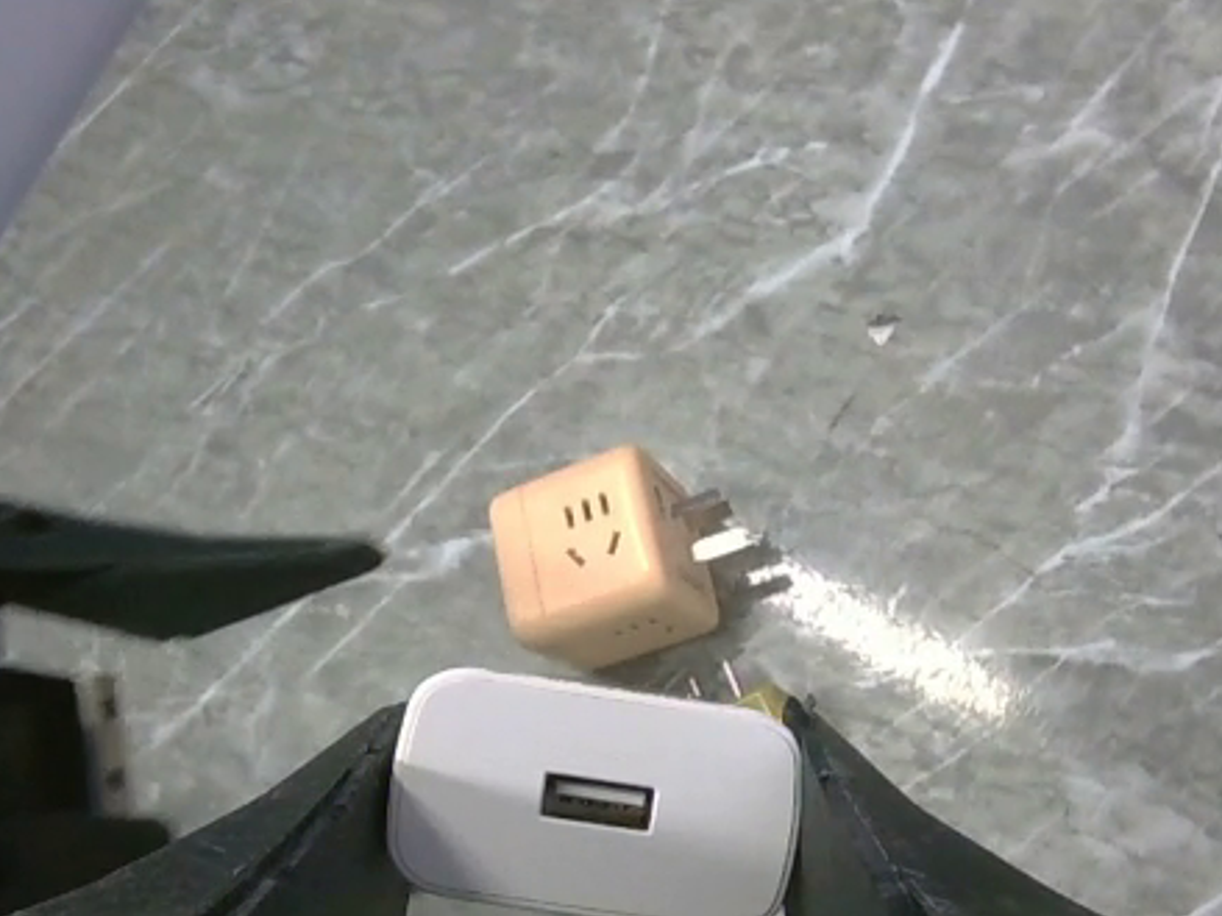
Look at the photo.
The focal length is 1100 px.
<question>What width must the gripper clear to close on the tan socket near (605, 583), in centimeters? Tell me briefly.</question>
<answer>The tan socket near (605, 583) is approximately 6.3cm in width.</answer>
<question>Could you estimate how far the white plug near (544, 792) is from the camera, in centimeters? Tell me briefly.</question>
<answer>Measured from the camera, the white plug near (544, 792) is 12.4cm away.</answer>
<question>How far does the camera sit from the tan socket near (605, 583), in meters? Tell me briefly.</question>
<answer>The tan socket near (605, 583) lies at roughly 0.346m from the camera.</answer>
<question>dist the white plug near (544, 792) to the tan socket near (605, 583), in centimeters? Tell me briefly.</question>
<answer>Going straight from the white plug near (544, 792) to the tan socket near (605, 583) covers 22.4cm.</answer>
